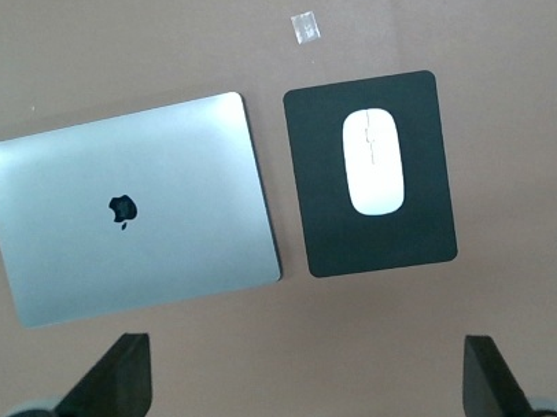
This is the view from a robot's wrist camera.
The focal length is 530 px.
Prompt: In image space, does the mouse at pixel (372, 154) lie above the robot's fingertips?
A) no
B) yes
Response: B

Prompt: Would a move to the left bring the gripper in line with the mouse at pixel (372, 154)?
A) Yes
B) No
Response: B

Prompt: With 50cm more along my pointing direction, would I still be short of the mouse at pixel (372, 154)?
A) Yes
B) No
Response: B

